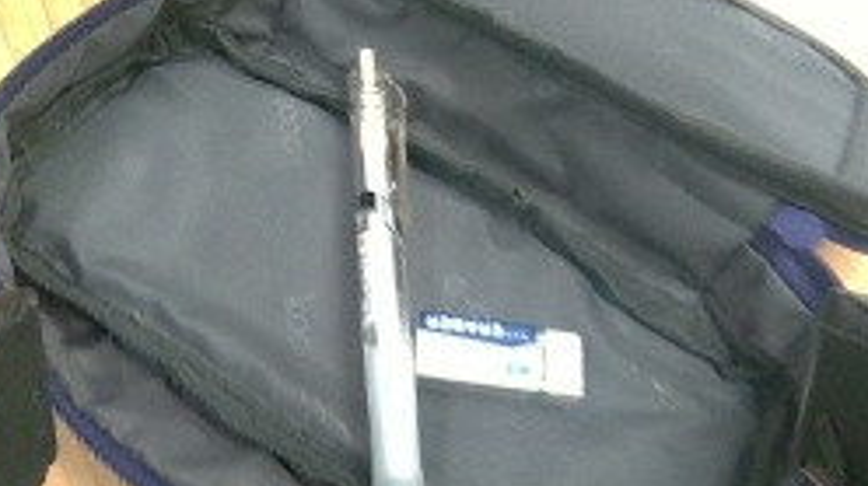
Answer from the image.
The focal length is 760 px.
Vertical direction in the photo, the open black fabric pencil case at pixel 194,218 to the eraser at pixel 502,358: down.
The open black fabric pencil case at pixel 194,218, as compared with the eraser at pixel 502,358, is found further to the left in the image.
